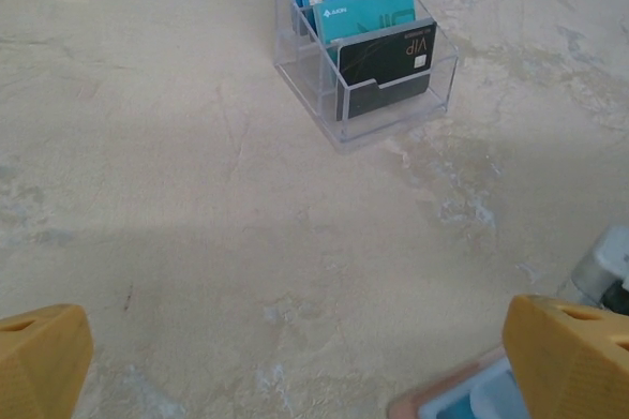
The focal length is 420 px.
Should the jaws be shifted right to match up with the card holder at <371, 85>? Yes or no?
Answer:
yes
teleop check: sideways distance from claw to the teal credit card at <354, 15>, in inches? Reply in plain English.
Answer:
I'd say 1.7 inches to the right.
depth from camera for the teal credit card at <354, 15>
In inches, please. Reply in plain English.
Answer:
11.4 inches, roughly.
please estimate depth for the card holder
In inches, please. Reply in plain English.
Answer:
Looks like 10.6 inches.
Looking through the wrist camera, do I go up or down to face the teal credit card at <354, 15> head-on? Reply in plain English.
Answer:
Up from the camera's view.
